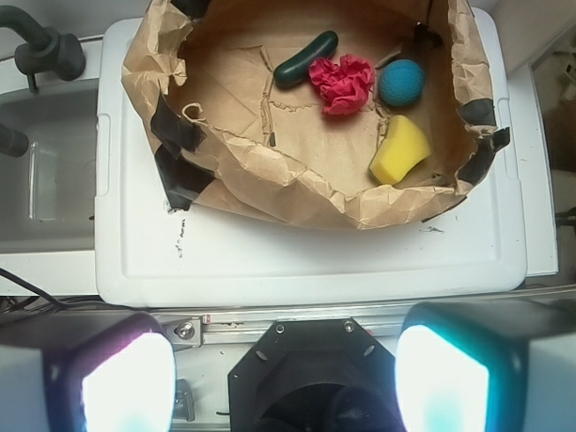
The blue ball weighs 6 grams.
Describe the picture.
A brown paper container patched with black tape sits on a white plastic surface, holding a green cucumber-like object, a crumpled red wad, a blue ball and a yellow sponge-like piece, with a grey sink to the left and the gripper at the bottom.
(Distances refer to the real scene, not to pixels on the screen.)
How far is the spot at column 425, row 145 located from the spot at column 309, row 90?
12.0 cm.
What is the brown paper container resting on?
A white plastic surface
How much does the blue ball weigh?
The blue ball weighs 6 grams.
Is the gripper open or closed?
The gripper is open.
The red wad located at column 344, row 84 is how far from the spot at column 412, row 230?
15.1 cm.
